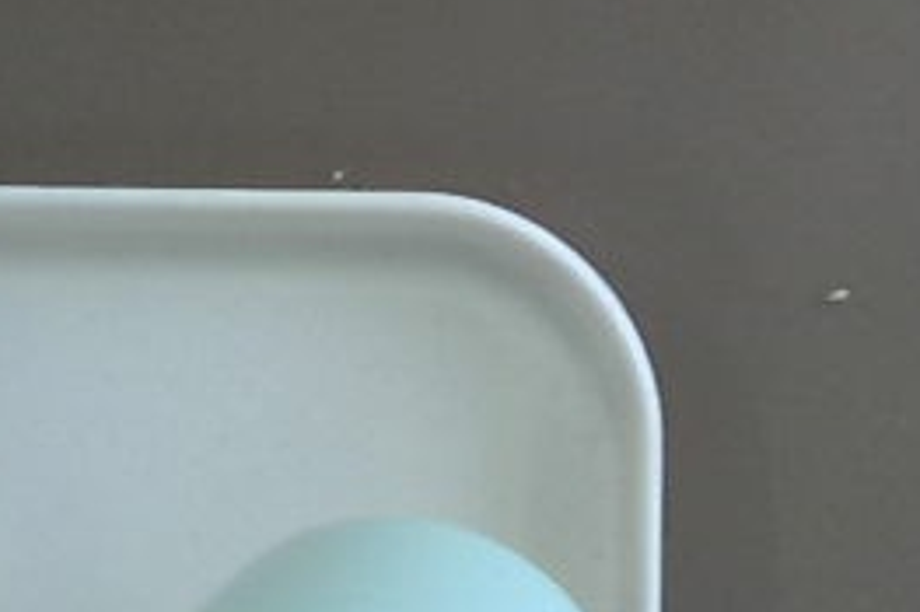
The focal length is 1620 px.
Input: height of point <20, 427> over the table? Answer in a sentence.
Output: Relative to the table, the height of point <20, 427> is 0 mm.
